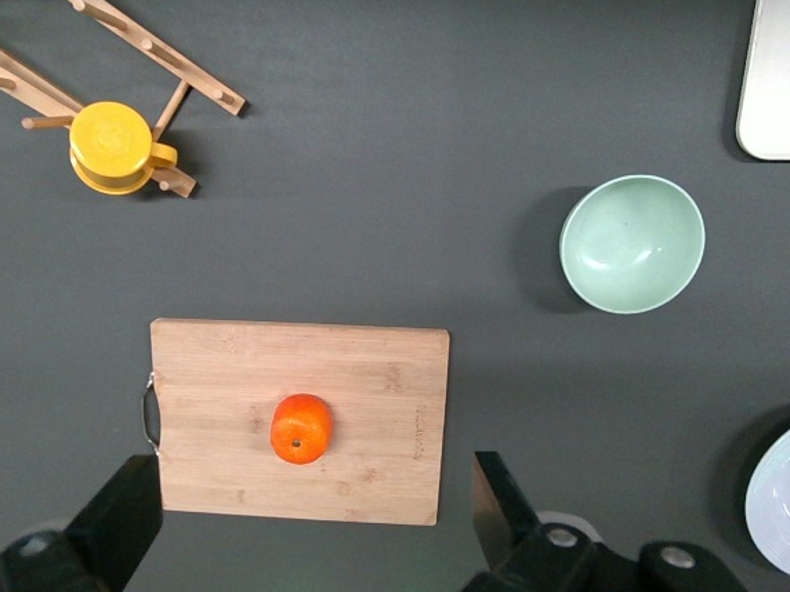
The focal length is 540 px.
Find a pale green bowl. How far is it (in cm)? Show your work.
Position in the image: (631, 239)
Opposite edges: (604, 185), (663, 304)
Size in the image = √((663 - 604)² + (304 - 185)²) = 133 px
True size ≈ 13.0 cm
Distance from the camera = focal length × true size / size in the image = 540 × 13.0 / 133 = 52.8 cm
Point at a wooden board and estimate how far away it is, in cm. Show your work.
Position in the image: (224, 373)
Opposite edges: (161, 415), (442, 427)
Size in the image = √((442 - 161)² + (427 - 415)²) = 281 px
True size ≈ 32.4 cm
Distance from the camera = focal length × true size / size in the image = 540 × 32.4 / 281 = 62.3 cm
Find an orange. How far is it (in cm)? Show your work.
Position in the image: (303, 421)
Opposite edges: (301, 393), (301, 462)
Size in the image = 462 - 393 = 69 px
True size ≈ 7.2 cm
Distance from the camera = focal length × true size / size in the image = 540 × 7.2 / 69 = 56.3 cm
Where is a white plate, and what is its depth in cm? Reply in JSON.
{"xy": [767, 508], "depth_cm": 58.8}
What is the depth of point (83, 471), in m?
0.652
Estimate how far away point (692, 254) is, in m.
0.512
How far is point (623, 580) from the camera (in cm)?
9.9
